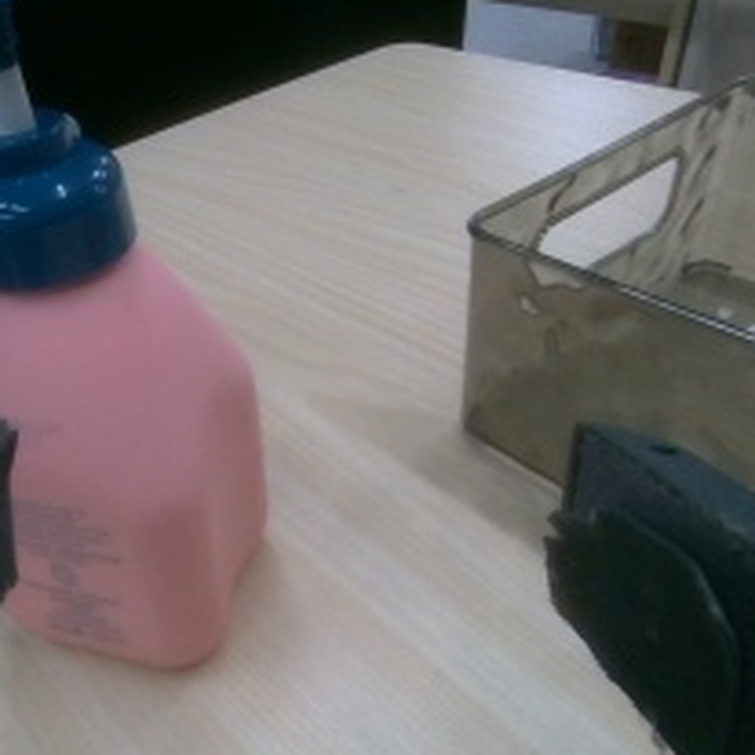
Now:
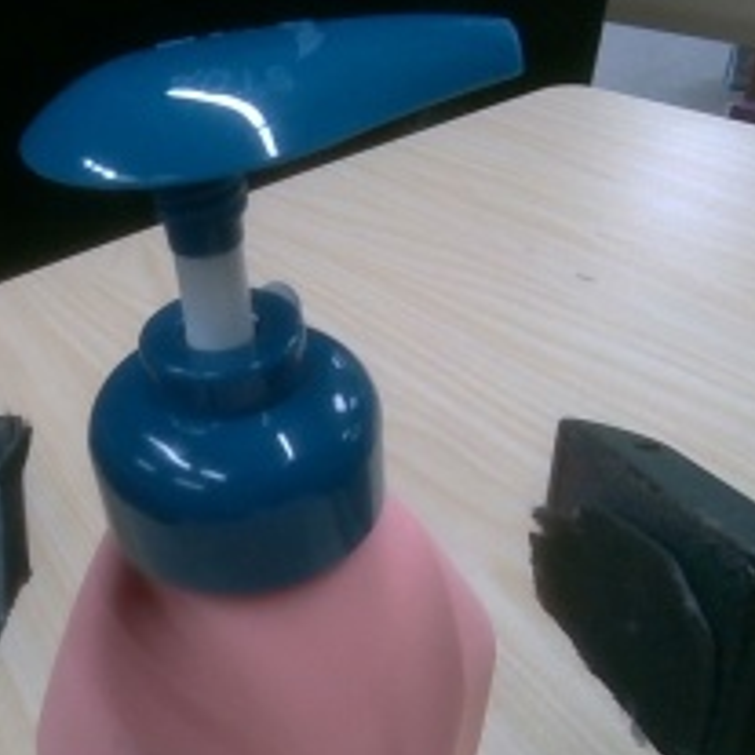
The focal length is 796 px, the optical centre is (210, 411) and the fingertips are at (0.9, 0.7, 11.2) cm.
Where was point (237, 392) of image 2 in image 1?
[25, 156]
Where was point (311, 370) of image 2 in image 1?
[78, 151]
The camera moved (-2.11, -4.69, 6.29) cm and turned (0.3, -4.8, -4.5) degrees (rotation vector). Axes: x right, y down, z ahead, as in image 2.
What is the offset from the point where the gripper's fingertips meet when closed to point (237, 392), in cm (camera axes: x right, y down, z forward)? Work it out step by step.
Same point in image 1: (25, 156)
Lens distortion: small
Without the rotation = (25, 156) rotated by (-0.3, 4.8, 4.5) degrees = (114, 153)
Parallax in y = 153 - 392 = -239 px
Pixels from centre = 153 - 411 = -258 px
Depth = (focal length × move down - pixels from centre × move ahead) / parallax = (796 × (-4.69) - (-258) × 6.29) / (-239) = (-3733.24 - (-1622.82)) / (-239) = -2110.42 / (-239) = 8.8 cm
Right of the camera = (x - centre x) × depth / focal length = (237 - 210) × 8.8 / 796 = 0.3 cm
Down from the camera = (y - centre y) × depth / focal length = (392 - 411) × 8.8 / 796 = -0.2 cm
From the fingertips = (right, down, depth) - fingertips = (0.3, -0.2, 8.8) - (0.9, 0.7, 11.2) = (-0.6, -0.9, -2.4) cm
If I closed now, would that point be between the fingertips? maybe
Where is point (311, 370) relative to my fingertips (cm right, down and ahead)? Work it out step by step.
Same point in image 1: (78, 151)
Lens distortion: small
Without the rotation = (78, 151) rotated by (-0.3, 4.8, 4.5) degrees = (166, 151)
Parallax in y = 151 - 370 = -219 px
Pixels from centre = 151 - 411 = -260 px
Depth = (focal length × move down - pixels from centre × move ahead) / parallax = (796 × (-4.69) - (-260) × 6.29) / (-219) = (-3733.24 - (-1635.4)) / (-219) = -2097.84 / (-219) = 9.6 cm
Right of the camera = (x - centre x) × depth / focal length = (311 - 210) × 9.6 / 796 = 1.2 cm
Down from the camera = (y - centre y) × depth / focal length = (370 - 411) × 9.6 / 796 = -0.5 cm
From the fingertips = (right, down, depth) - fingertips = (1.2, -0.5, 9.6) - (0.9, 0.7, 11.2) = (0.3, -1.2, -1.6) cm
If I closed now, would that point be between the fingertips? maybe
